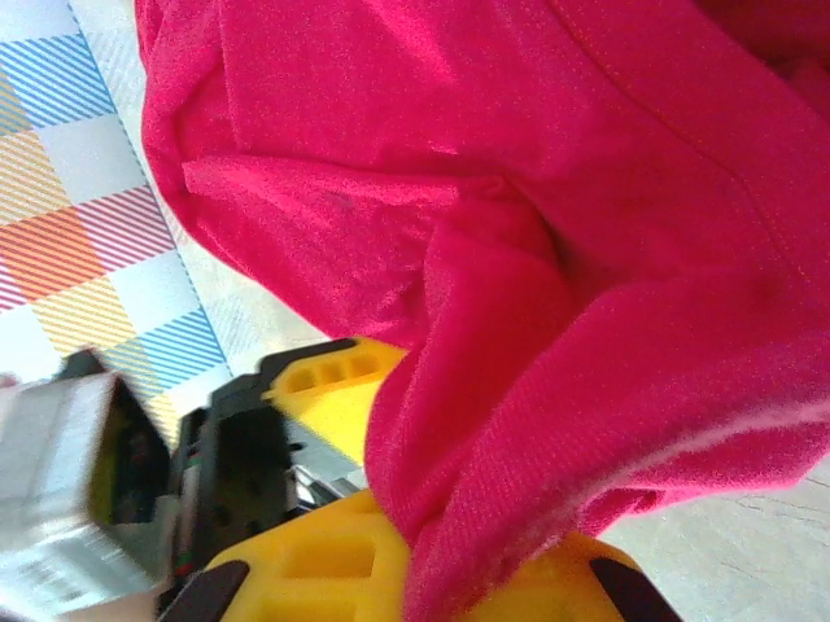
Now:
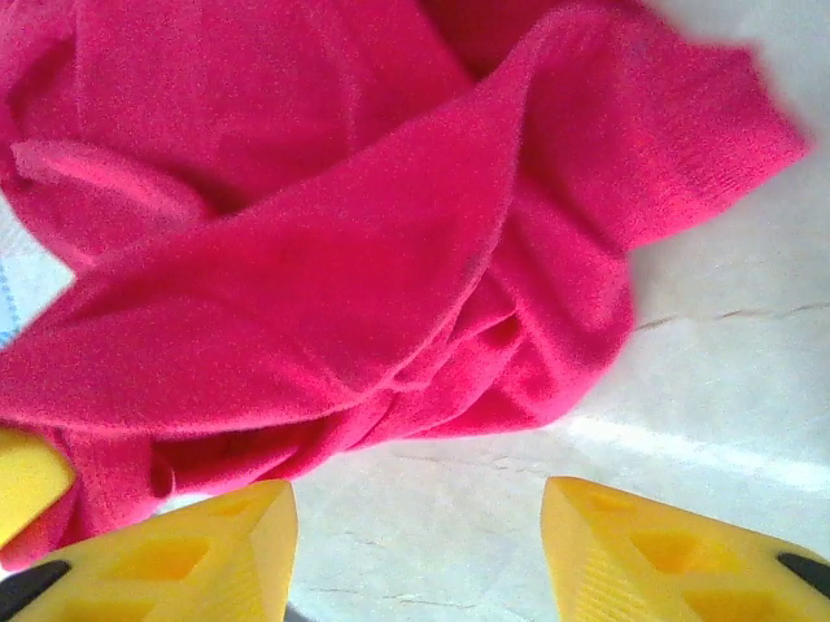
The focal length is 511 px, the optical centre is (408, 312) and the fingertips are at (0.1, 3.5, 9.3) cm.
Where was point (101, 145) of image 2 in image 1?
[264, 155]
